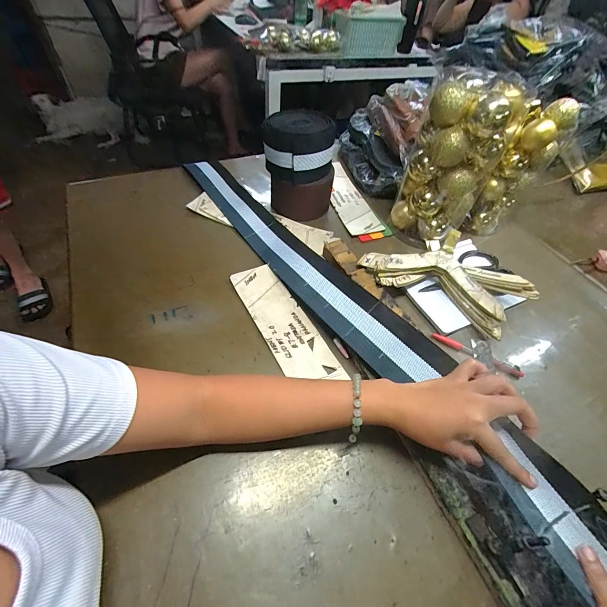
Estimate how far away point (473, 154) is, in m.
0.48
